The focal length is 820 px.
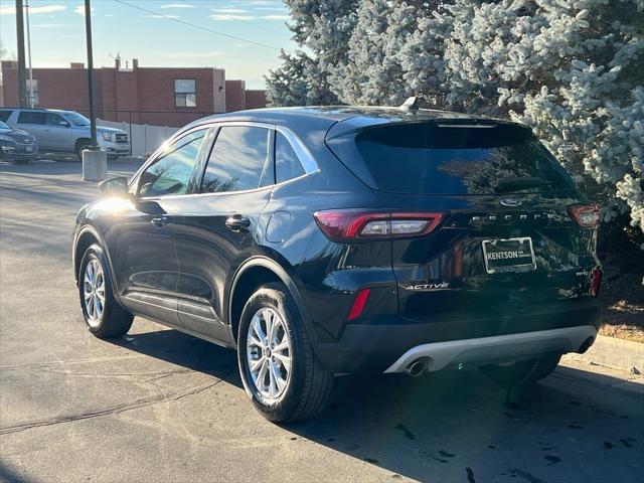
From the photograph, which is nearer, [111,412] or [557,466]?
[557,466]

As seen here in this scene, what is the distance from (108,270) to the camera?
6.60 meters

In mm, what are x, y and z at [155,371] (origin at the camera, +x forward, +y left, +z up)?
(5914, 1202, -940)

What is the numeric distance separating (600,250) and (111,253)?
4768 millimetres

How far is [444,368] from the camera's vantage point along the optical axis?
14.5ft

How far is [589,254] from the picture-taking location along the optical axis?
4773 millimetres

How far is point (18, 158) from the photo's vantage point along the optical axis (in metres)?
27.1

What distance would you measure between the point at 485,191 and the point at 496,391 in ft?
5.38

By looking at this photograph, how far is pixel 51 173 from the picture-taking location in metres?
24.4

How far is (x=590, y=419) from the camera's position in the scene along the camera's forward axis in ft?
16.2

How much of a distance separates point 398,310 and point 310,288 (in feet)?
1.65

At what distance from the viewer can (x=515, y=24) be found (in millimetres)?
7359

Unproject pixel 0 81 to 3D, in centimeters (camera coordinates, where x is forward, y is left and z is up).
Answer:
(5547, 2176, 1086)

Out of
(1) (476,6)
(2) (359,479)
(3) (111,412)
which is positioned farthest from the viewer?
(1) (476,6)

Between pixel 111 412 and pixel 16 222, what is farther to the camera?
pixel 16 222

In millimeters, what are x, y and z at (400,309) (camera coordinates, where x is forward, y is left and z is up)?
(4188, -404, -347)

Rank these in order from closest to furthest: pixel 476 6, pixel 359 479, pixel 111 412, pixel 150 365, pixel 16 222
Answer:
pixel 359 479, pixel 111 412, pixel 150 365, pixel 476 6, pixel 16 222

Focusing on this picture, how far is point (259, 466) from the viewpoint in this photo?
420 cm

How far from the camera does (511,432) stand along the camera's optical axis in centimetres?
468

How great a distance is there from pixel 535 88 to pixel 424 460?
466 centimetres

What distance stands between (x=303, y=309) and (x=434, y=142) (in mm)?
1180

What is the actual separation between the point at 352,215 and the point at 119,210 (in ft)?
9.29

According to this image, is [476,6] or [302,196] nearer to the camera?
[302,196]
